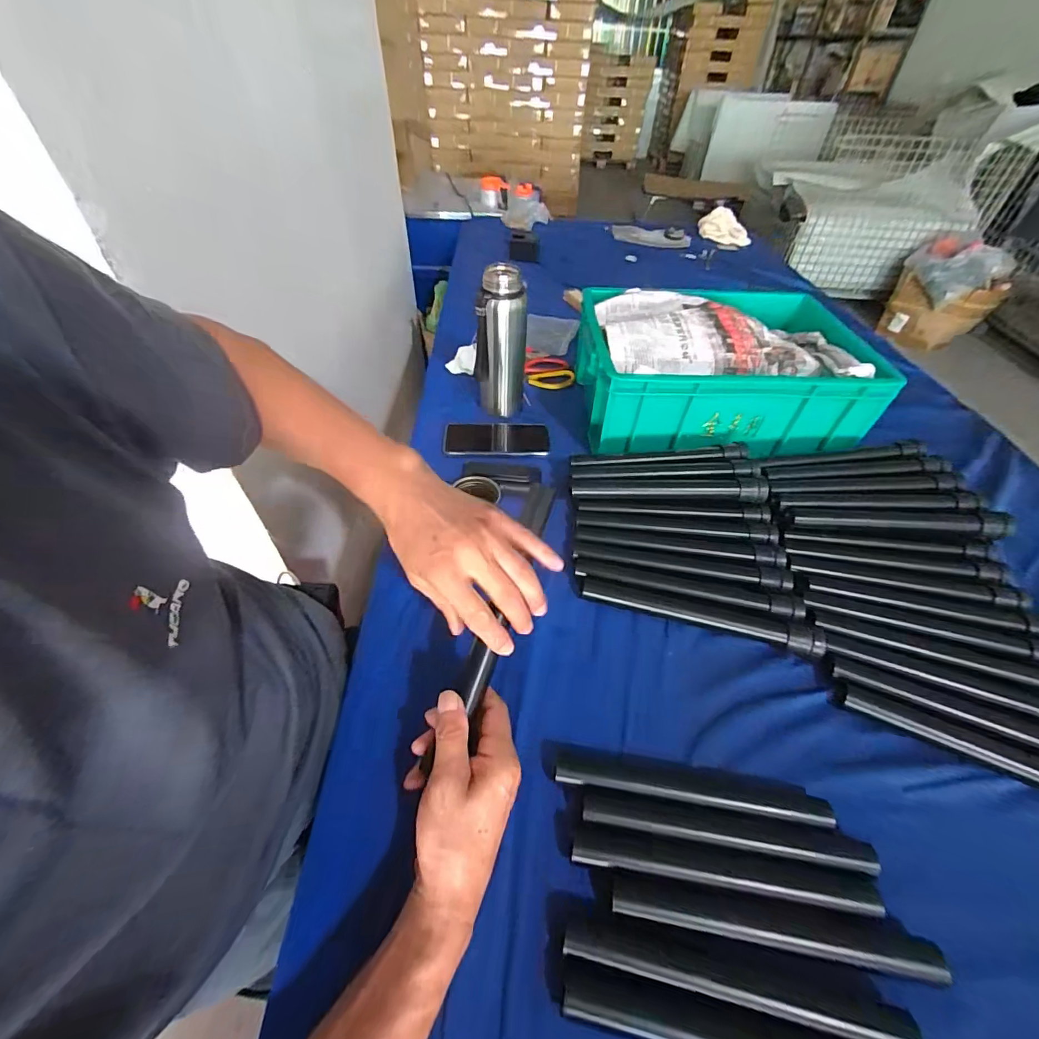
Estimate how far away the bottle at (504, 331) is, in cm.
66.7
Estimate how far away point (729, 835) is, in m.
0.338
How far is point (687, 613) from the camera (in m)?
0.466
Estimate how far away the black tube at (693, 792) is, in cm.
36.7
